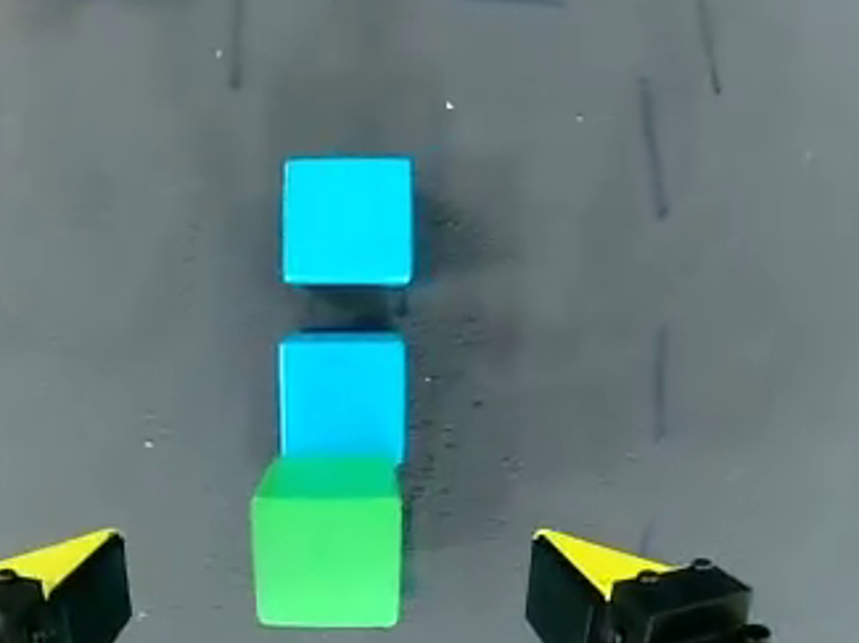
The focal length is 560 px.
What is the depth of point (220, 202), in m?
0.16
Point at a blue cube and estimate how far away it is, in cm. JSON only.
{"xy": [344, 205], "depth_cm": 12.8}
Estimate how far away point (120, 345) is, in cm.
16.3
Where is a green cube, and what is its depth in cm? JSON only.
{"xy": [326, 509], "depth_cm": 10.2}
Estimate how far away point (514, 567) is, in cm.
16.4
